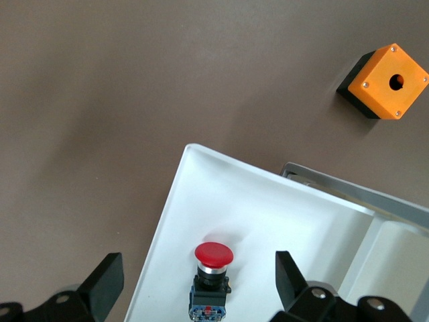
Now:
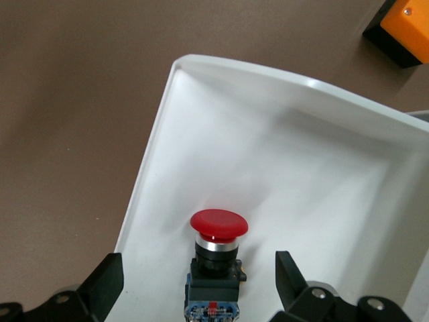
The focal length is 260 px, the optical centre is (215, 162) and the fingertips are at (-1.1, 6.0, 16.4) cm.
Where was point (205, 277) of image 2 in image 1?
[204, 290]
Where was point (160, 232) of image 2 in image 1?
[173, 256]
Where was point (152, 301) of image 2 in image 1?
[166, 303]
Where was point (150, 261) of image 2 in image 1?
[165, 276]
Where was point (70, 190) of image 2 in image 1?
[96, 210]
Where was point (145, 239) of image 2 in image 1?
[163, 261]
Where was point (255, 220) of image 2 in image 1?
[238, 251]
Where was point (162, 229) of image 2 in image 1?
[174, 254]
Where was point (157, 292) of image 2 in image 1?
[170, 297]
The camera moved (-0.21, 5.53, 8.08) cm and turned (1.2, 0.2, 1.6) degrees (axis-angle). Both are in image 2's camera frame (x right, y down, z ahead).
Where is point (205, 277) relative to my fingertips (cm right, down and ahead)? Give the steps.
Same point in image 1: (204, 290)
Lens distortion: small
Corrected for the turn = (204, 290) rotated by (-1.2, -0.2, -1.6) degrees = (207, 297)
Shift in y = 297 - 277 = 20 px
Pixels from centre = 297 - 162 = 135 px
Depth = (focal length × move down - pixels from centre × move ahead) / shift = (260 × 5.53 - 135 × 8.08) / 20 = (1437.8 - 1090.8) / 20 = 347 / 20 = 17.4 cm
Right of the camera = (x - centre x) × depth / focal length = (205 - 215) × 17.4 / 260 = -0.7 cm
Down from the camera = (y - centre y) × depth / focal length = (277 - 162) × 17.4 / 260 = 7.7 cm
Offset = (right, down, depth) - fingertips = (-0.7, 7.7, 17.4) - (-1.1, 6.0, 16.4) = (0.4, 1.7, 1.0) cm
Between the fingers? no
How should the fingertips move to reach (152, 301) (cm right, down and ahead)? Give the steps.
Same point in image 1: (166, 303)
Lens distortion: small
Corrected for the turn = (166, 303) rotated by (-1.2, -0.2, -1.6) degrees = (169, 312)
Shift in x = 169 - 152 = 17 px
Pixels from centre = 169 - 215 = -46 px
Depth = (focal length × move right - pixels from centre × move ahead) / shift = (260 × (-0.21) - (-46) × 8.08) / 17 = (-54.6 - (-371.68)) / 17 = 317.08 / 17 = 18.7 cm
Right of the camera ≈ -4.6 cm
Down from the camera ≈ 10.2 cm
Offset = (right, down, depth) - fingertips = (-4.6, 10.2, 18.7) - (-1.1, 6.0, 16.4) = (-3.5, 4.2, 2.3) cm
Between the fingers? no
